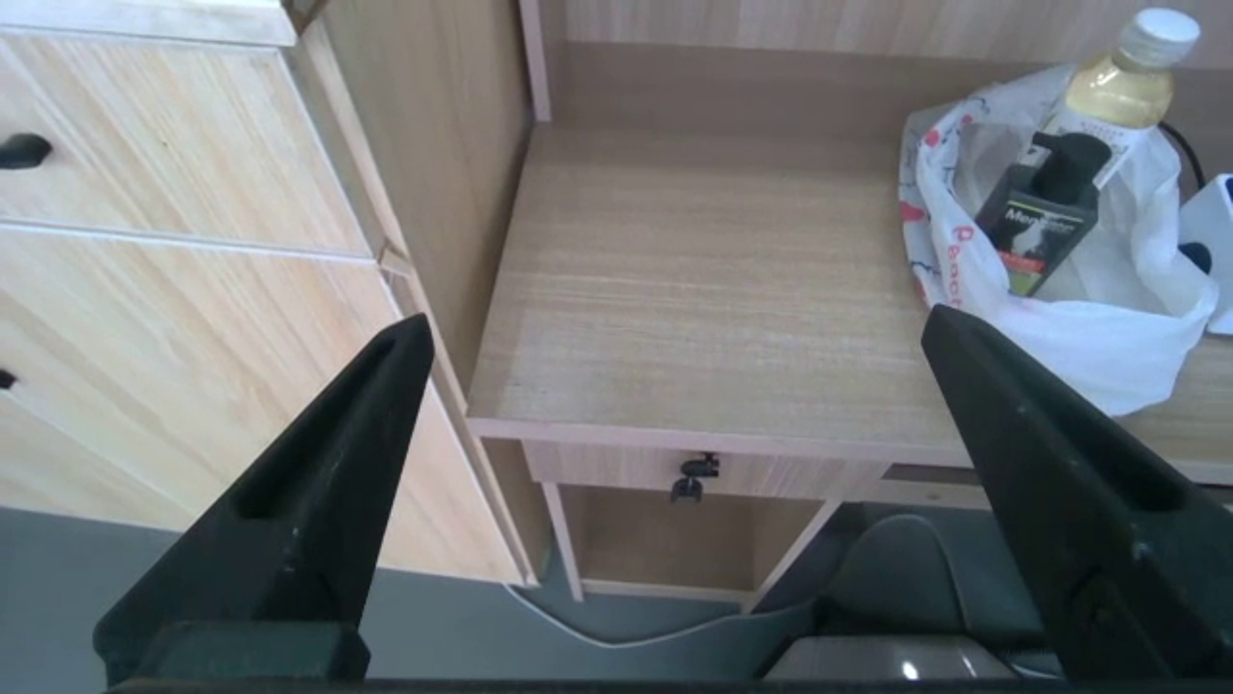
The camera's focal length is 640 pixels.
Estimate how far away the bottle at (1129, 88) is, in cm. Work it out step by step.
Physical span ≈ 5.9 cm
Edge pixels: (1096, 60), (1163, 118)
Span in pixels = √((1163 - 1096)² + (118 - 60)²) = 89 px
Distance = focal length × physical span / span in pixels = 640 × 5.9 / 89 = 42.4 cm
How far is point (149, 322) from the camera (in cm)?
46.7
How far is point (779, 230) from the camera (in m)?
0.549
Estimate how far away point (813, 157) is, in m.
0.603
